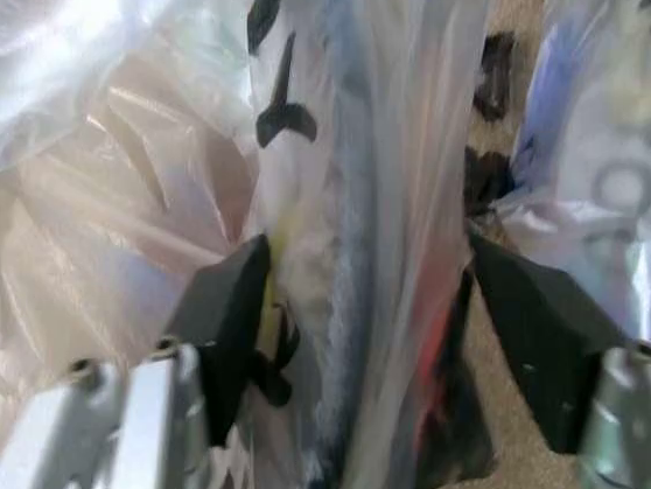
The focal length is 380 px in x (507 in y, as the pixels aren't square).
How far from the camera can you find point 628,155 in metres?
0.207

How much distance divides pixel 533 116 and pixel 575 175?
0.063 meters

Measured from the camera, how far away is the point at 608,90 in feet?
0.715

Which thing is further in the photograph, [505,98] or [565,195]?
[505,98]

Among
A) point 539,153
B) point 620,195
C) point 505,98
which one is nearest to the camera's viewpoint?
point 620,195

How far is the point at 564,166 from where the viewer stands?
23.0 centimetres

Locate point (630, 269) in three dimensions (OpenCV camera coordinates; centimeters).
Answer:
(17.0, 1.0, 20.6)

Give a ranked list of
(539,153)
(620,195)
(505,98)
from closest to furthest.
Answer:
(620,195), (539,153), (505,98)

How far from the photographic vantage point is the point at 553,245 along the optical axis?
9.09 inches

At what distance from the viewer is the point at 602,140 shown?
0.216m

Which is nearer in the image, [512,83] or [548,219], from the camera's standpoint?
[548,219]

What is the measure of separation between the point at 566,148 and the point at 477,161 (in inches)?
3.28

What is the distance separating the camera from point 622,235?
0.678 ft

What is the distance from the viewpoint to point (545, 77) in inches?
10.47

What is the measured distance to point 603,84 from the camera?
221 millimetres

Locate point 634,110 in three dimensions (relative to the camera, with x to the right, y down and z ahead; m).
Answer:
(0.172, -0.056, 0.208)

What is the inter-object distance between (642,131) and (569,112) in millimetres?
39

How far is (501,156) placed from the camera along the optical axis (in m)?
0.305

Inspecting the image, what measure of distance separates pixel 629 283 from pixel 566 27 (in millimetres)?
136

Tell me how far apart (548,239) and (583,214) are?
0.071 feet

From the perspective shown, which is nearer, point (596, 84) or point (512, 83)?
point (596, 84)

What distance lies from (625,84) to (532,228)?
77mm

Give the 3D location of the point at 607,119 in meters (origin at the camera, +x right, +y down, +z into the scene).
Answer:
(0.164, -0.054, 0.216)
